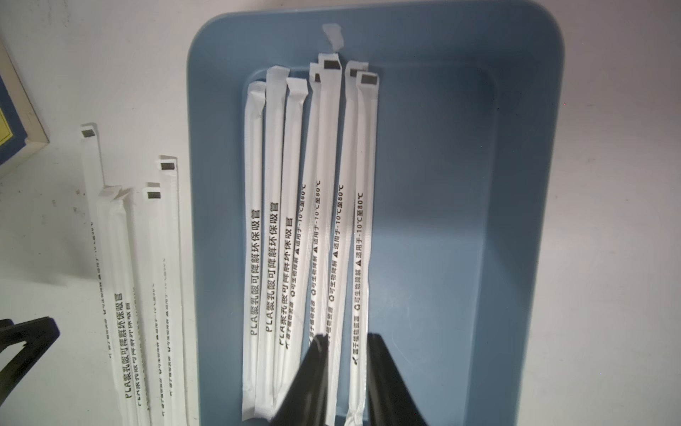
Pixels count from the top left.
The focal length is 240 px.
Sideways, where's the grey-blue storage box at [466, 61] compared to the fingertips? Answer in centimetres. Right: 7.4 cm
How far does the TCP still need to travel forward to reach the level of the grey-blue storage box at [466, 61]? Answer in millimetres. 103 mm
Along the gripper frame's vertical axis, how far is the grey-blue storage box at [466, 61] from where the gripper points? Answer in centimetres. Up: 9.9 cm
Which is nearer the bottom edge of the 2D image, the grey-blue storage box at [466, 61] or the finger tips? The finger tips
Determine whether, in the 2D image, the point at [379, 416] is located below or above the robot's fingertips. Below
